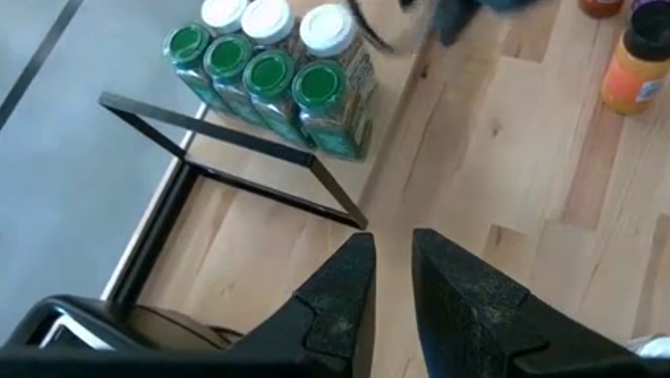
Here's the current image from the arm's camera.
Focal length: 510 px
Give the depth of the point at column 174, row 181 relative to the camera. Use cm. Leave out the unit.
56.4
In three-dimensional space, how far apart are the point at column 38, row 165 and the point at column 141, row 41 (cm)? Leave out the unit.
53.9
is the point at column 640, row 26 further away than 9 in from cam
yes
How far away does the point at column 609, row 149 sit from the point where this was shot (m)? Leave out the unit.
0.474
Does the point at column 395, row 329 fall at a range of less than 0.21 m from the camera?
no
